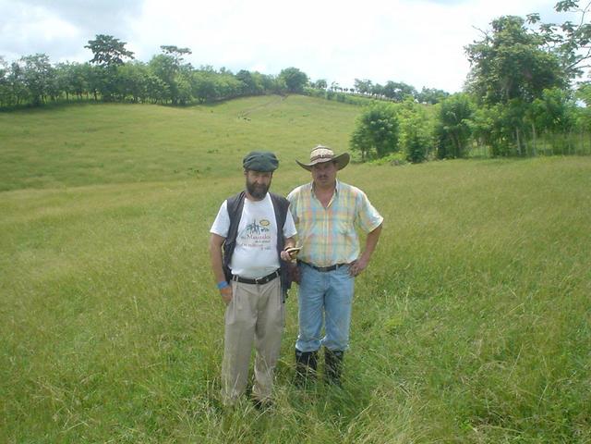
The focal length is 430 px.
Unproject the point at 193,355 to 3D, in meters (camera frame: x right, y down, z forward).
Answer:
(-0.96, 1.25, 4.00)

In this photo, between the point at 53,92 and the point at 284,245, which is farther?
the point at 53,92

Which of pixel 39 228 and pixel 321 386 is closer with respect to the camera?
pixel 321 386

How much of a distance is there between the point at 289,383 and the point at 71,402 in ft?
5.84

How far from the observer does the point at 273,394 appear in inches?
129

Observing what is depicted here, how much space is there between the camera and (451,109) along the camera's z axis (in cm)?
2994

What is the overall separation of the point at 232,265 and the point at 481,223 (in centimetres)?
595

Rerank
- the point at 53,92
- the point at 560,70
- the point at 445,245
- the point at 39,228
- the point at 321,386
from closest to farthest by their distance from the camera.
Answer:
the point at 321,386 < the point at 445,245 < the point at 39,228 < the point at 560,70 < the point at 53,92

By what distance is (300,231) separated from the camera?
3596mm

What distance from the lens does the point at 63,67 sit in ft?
220

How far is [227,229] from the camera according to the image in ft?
10.7

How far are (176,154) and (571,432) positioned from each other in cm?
3570

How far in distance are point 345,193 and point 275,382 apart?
1.62m

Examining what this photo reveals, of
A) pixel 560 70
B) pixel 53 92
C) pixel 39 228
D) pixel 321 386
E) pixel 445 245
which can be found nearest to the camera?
pixel 321 386

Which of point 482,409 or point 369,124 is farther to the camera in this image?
point 369,124

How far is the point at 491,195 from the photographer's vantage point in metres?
10.9

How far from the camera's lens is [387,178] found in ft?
65.5

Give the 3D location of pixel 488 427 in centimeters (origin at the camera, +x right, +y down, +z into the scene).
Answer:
(119, 127, 264)

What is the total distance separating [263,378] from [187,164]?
30.9m

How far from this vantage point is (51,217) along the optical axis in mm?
15195

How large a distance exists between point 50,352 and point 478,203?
8.95 metres

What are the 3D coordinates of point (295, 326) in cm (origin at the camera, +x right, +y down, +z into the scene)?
(0, 107, 439)

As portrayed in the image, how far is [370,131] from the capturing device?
38969mm
